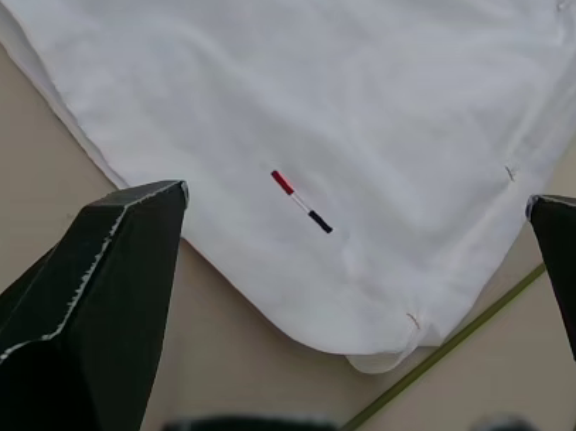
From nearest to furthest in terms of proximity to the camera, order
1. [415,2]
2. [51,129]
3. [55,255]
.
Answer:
[55,255] → [51,129] → [415,2]

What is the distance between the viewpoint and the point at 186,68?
0.230 metres

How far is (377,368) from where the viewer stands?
23.0cm

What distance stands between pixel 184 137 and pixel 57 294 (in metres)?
0.167

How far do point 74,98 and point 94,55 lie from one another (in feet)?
0.064

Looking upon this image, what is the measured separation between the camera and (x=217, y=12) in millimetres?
243

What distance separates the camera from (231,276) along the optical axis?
212mm

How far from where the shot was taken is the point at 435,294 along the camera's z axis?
24.9 cm

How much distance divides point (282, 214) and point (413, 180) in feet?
0.234

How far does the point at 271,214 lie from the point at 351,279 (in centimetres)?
4.3

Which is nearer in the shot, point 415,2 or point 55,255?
point 55,255

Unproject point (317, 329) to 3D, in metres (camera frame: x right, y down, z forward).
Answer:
(0.012, 0.043, 0.219)

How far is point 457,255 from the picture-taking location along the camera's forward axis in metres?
0.267

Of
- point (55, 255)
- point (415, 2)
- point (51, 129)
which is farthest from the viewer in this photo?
point (415, 2)

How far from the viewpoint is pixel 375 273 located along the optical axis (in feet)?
0.794

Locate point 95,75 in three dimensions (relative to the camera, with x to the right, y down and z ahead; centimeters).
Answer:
(-7.2, -5.3, 21.2)

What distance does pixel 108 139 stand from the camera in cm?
20.9

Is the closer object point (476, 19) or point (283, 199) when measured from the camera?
point (283, 199)

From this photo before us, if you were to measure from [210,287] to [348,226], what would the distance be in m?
0.066

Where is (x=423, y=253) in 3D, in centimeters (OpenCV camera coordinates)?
(6.2, 1.7, 25.7)

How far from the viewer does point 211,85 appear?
233mm

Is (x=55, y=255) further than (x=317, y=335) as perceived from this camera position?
No

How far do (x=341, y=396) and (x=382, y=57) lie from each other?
0.532ft
